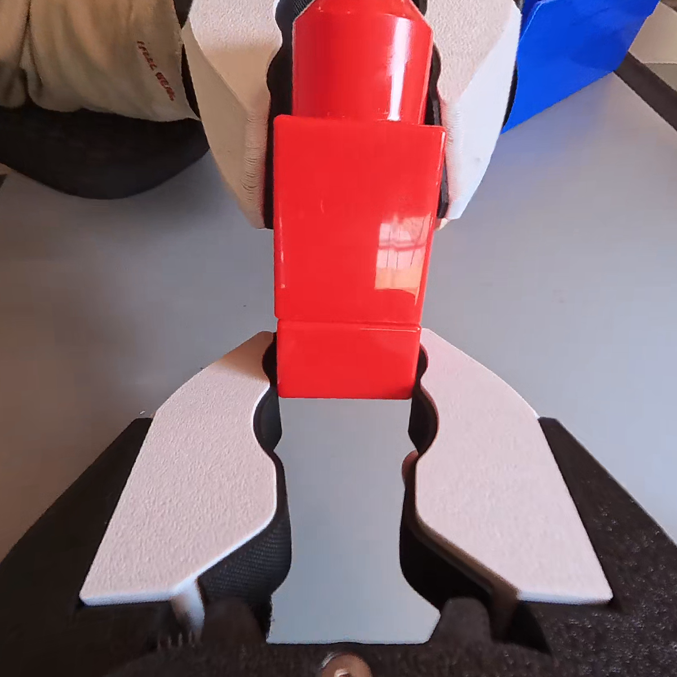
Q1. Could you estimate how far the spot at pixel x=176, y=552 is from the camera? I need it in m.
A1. Somewhere near 0.066 meters.

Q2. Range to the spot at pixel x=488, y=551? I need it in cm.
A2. Maybe 6.5 centimeters.

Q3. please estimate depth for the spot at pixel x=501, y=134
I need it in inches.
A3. 16.0 inches.

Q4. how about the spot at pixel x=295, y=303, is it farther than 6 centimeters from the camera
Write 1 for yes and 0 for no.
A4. 1

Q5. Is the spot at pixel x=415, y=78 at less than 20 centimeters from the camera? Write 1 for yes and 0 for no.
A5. 1

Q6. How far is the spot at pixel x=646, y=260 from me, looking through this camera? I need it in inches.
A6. It's 12.1 inches away.

